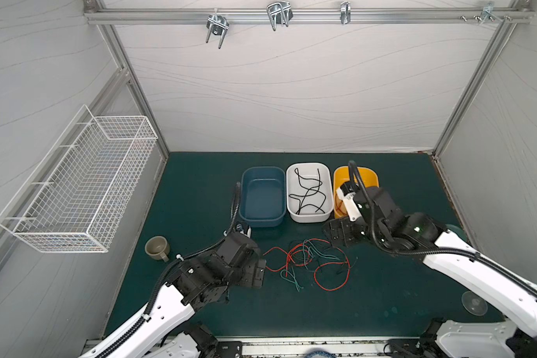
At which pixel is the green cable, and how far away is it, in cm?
(290, 277), 88.5 cm
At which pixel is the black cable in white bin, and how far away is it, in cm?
(315, 190), 109.4 cm
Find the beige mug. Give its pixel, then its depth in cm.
(156, 247), 93.0 cm
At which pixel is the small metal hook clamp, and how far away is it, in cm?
(345, 16), 79.3 cm
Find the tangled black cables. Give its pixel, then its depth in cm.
(285, 292), 86.2 cm
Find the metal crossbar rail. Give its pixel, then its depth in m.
(266, 16), 0.684 m
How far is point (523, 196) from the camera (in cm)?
81.8
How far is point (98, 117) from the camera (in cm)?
77.2
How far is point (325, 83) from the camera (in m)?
1.006
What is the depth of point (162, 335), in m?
0.475
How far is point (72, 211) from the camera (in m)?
0.669
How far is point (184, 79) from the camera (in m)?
0.992
